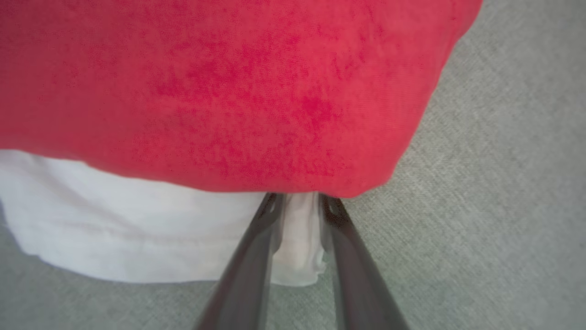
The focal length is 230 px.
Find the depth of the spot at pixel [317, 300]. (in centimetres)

About 9.5 centimetres from the camera.

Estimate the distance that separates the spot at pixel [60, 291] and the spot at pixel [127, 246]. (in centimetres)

Roughly 4.3 centimetres in a straight line.

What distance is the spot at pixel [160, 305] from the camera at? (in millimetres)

95 millimetres or so.

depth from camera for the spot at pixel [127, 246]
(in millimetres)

Maybe 93 millimetres.

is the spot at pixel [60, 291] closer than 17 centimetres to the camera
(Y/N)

Y

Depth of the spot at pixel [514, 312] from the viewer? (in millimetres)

The depth is 102 millimetres.

